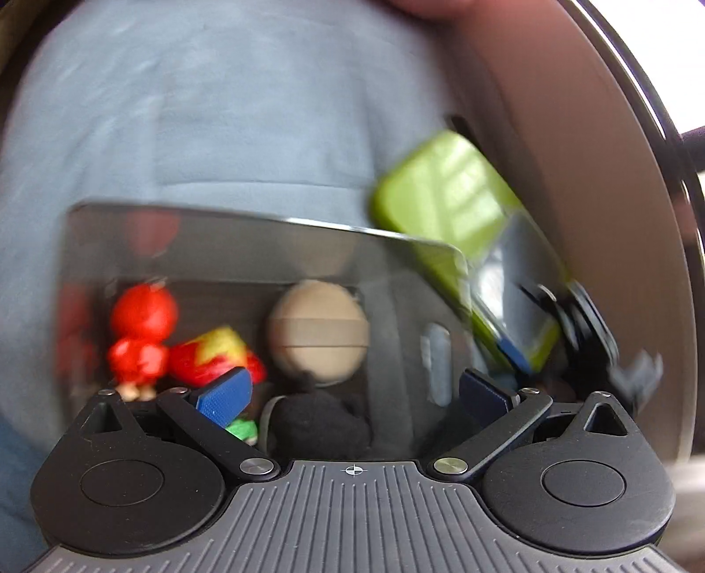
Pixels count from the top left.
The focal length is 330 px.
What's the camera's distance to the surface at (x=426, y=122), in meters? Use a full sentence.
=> Relative to the camera, the surface at (x=426, y=122) sits at a depth of 0.512 m.
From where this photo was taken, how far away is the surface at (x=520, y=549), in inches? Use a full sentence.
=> The distance from the camera to the surface at (x=520, y=549) is 1.4 in.
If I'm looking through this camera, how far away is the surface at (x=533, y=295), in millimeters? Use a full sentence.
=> From where the picture was taken, the surface at (x=533, y=295) is about 460 mm away.
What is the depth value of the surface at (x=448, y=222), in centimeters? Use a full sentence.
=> In this image, the depth of the surface at (x=448, y=222) is roughly 42.4 cm.
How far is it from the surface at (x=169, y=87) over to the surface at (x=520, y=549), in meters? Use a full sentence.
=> Measured in 3D, the distance from the surface at (x=169, y=87) to the surface at (x=520, y=549) is 0.456 m.
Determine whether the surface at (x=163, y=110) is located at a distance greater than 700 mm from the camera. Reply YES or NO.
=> NO
